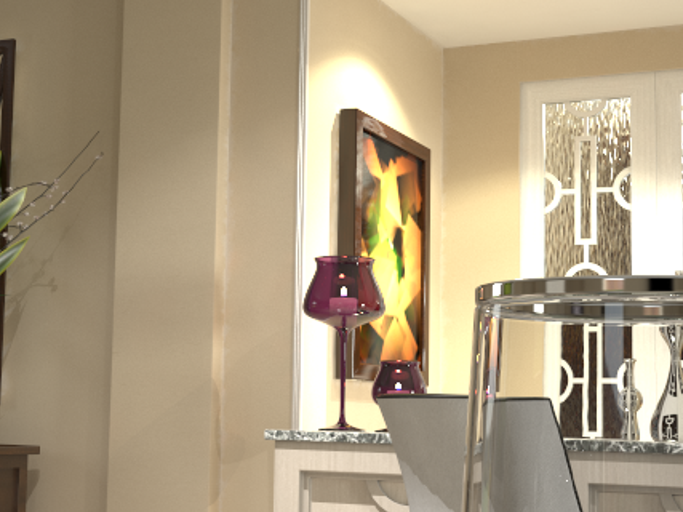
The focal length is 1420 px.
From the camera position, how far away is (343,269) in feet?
10.2

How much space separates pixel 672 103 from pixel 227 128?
143cm

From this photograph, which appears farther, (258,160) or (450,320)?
(450,320)

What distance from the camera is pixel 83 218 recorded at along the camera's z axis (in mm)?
3669

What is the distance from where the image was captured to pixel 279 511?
9.48 feet

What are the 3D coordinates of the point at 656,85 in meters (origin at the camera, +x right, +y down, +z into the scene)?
(0.92, -0.50, 4.26)

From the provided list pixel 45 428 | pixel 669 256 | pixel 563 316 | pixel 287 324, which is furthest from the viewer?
pixel 669 256

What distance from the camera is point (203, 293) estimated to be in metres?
3.45

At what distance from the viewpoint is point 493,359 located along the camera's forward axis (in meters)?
1.02

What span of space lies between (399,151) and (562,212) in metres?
0.63

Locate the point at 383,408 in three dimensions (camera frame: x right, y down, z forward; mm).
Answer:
(64, 241, 2252)

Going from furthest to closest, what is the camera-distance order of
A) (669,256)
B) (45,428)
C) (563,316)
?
1. (669,256)
2. (45,428)
3. (563,316)

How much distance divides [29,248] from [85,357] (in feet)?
1.13

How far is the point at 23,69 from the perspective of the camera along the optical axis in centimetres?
380

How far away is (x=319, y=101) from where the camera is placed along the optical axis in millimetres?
3561

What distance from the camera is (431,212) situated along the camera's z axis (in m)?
4.35

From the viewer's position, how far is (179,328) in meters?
3.46

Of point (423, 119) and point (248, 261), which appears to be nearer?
point (248, 261)

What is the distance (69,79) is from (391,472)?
60.3 inches

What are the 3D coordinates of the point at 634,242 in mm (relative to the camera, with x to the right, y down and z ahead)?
(846, -40, 4232)

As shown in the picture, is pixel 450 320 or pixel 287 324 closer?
pixel 287 324

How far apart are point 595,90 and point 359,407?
128 cm

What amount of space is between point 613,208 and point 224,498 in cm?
155
